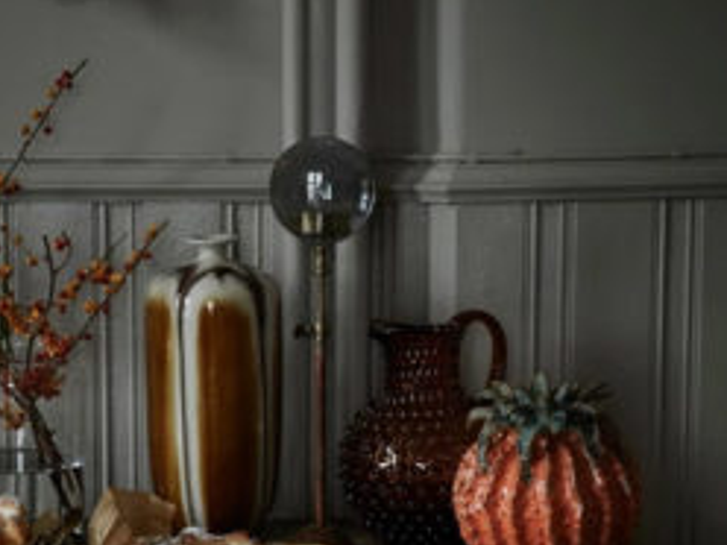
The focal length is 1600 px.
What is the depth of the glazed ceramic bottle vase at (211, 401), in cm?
173.9
